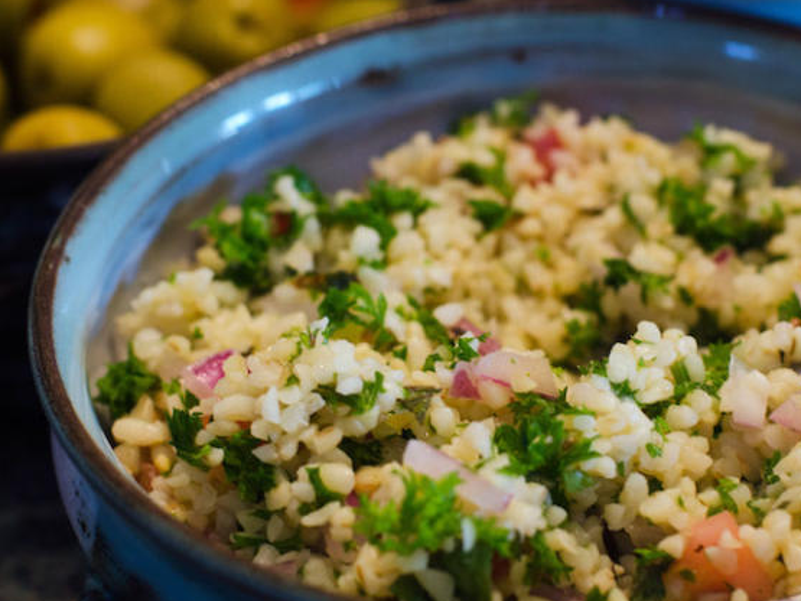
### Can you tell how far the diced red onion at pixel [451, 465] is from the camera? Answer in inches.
Depth: 9.6 inches.

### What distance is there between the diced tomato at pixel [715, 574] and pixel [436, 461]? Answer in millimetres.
Estimated: 36 millimetres.

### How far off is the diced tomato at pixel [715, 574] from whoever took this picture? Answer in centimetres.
Depth: 24.0 centimetres.

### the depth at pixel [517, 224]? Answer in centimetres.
Depth: 30.3 centimetres.

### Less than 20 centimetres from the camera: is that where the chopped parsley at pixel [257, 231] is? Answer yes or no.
No.

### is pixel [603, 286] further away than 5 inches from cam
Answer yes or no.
Yes.

